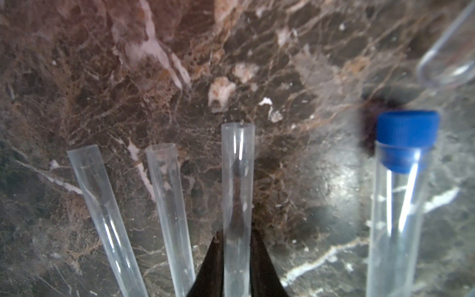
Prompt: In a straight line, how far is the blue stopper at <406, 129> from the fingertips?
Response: 89 millimetres

